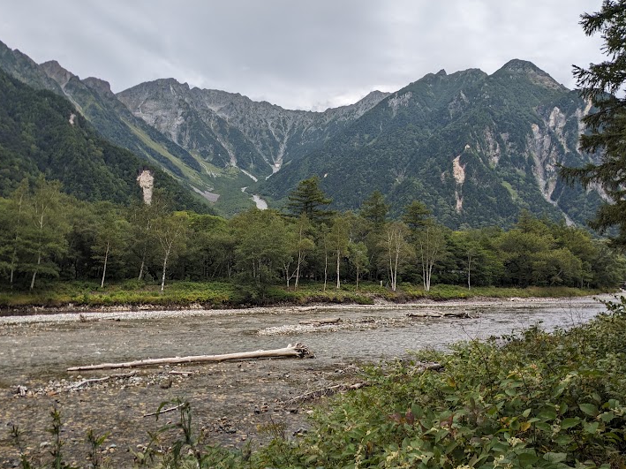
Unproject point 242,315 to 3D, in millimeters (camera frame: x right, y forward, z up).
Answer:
(-7161, 37466, -8238)

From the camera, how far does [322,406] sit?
390 inches

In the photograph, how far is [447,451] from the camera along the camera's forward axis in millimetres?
2811

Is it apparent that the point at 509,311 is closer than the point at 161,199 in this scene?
Yes

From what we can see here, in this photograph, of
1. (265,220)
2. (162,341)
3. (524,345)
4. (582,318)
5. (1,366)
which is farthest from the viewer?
(265,220)

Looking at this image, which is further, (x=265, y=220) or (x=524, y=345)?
(x=265, y=220)

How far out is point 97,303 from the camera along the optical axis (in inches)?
1602

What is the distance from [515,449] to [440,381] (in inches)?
125

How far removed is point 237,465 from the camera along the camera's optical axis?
13.2 feet

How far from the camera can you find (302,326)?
95.5ft

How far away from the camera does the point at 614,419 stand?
11.5 feet

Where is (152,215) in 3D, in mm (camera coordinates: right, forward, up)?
(-26663, 61302, 3026)

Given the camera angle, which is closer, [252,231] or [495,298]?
[252,231]

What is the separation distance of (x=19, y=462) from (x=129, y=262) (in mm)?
53519

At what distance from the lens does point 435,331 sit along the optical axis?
26.6 metres

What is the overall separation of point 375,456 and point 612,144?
14.9 m

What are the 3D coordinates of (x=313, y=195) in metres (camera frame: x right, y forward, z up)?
(-0.07, 79.04, 8.08)

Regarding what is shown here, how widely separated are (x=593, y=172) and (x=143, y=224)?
58.6m

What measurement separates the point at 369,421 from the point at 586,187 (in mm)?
14431

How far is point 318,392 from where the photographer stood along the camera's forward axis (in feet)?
36.7

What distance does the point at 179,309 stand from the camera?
42067 mm

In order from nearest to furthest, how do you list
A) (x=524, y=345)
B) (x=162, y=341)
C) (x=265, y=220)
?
(x=524, y=345)
(x=162, y=341)
(x=265, y=220)

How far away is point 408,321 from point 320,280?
36900 millimetres
